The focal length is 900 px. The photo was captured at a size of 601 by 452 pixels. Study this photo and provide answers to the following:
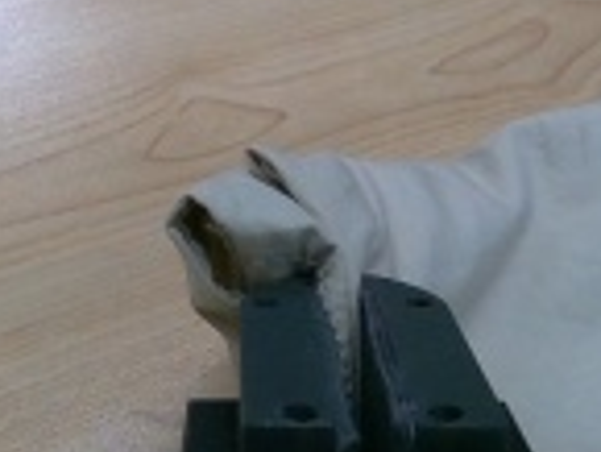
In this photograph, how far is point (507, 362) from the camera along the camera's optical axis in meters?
0.161

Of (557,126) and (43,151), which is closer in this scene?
(43,151)

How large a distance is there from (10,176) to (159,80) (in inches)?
1.58

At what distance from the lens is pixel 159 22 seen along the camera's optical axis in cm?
20.5

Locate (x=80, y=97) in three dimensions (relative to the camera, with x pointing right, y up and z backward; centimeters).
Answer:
(-4.6, 2.6, -18.7)

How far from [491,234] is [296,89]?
0.054m

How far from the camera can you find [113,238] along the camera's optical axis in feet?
0.542

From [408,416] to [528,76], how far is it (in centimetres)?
15.0

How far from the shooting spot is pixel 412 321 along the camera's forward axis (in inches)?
3.68

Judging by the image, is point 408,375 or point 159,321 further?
point 159,321

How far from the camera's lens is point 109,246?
6.45 inches

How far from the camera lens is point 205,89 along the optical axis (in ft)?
0.634

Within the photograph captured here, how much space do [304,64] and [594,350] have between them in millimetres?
88

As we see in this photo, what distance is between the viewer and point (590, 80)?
0.212m

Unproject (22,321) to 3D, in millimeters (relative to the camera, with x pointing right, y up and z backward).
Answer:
(-48, -16, -151)

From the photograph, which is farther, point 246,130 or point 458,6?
point 458,6

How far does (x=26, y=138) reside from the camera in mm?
178

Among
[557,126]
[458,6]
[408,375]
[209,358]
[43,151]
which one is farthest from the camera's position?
[458,6]

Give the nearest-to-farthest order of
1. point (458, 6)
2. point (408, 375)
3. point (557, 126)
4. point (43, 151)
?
point (408, 375)
point (43, 151)
point (557, 126)
point (458, 6)

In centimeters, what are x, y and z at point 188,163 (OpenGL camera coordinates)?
(-2.2, 1.2, -17.9)

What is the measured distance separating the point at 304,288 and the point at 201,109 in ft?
0.309

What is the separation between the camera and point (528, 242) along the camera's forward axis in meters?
0.177

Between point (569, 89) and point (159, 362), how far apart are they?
11.6 cm
